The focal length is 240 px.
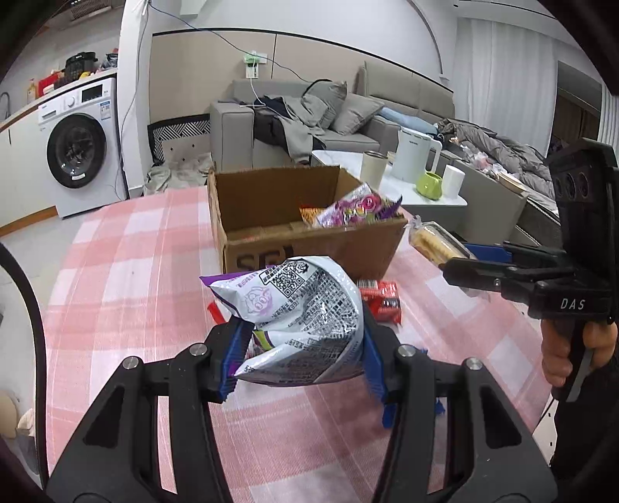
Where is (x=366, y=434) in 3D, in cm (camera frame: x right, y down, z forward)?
(5.6, 17.0, 15.3)

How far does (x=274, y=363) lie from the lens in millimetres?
91

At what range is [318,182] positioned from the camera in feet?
1.18

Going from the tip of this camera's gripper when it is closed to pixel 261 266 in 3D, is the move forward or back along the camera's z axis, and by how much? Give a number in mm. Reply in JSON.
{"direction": "forward", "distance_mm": 86}

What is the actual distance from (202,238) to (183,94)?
1831 millimetres

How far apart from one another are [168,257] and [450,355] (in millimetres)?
401

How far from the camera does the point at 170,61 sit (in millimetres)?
1259

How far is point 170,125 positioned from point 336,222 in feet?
6.34

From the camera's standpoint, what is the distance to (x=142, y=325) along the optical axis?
0.22 meters

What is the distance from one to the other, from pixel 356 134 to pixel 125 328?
193.2 cm

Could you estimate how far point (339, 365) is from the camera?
0.10 metres

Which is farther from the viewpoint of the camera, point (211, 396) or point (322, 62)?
point (322, 62)

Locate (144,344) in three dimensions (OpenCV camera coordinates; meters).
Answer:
(-0.172, 0.112, 0.199)

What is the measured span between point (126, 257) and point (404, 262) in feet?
1.44

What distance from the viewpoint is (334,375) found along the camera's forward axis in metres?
0.10

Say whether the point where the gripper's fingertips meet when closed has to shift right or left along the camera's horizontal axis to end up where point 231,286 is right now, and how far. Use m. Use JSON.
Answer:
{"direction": "left", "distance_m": 0.033}

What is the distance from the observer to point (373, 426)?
0.16 metres

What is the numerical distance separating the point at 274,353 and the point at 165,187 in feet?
5.43

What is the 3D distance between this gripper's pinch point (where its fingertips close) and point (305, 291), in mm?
25

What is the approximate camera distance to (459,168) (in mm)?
1039

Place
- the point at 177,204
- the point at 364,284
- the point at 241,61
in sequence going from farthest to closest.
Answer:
the point at 241,61 > the point at 177,204 > the point at 364,284

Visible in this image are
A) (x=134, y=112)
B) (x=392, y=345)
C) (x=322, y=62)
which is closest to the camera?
(x=392, y=345)

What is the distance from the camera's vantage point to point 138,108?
1068 millimetres

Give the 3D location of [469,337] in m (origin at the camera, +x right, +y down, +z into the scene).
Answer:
(0.218, 0.126, 0.238)

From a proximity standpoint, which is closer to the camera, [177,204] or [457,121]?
[177,204]

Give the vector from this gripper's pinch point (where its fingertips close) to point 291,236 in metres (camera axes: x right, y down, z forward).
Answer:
(-0.009, -0.039, 0.077)

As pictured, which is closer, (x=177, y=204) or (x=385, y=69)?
(x=177, y=204)
